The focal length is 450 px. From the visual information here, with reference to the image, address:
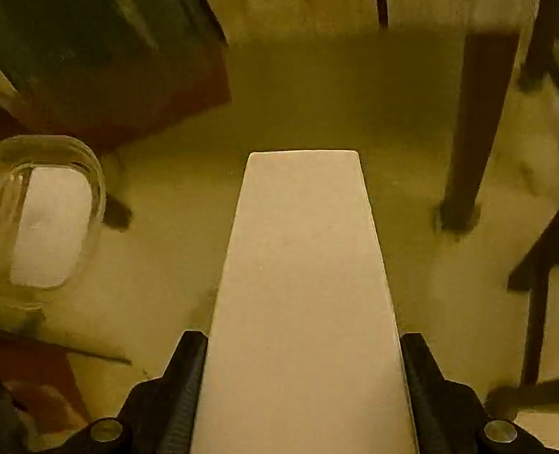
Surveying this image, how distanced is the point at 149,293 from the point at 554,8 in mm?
905

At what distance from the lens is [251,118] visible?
3.129 ft

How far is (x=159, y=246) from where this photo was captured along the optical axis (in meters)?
0.883

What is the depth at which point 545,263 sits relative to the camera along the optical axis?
520 millimetres

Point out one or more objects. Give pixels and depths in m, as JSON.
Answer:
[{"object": "white box", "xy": [304, 336], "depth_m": 0.112}]

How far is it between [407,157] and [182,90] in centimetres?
48.8

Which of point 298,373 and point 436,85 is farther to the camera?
point 436,85

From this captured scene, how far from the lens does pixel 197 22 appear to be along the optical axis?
33.1 centimetres

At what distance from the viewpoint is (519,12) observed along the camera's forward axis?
274mm

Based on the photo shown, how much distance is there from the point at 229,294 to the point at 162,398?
0.141 ft

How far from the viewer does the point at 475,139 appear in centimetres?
48.9

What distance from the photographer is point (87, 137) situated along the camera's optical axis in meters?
0.966

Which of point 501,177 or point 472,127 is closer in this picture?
point 472,127

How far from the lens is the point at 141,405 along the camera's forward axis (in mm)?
85

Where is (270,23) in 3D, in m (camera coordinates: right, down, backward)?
(-0.008, -0.160, -0.328)

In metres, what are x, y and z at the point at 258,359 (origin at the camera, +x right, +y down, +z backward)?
(-0.005, 0.032, -0.106)

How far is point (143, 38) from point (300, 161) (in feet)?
0.819
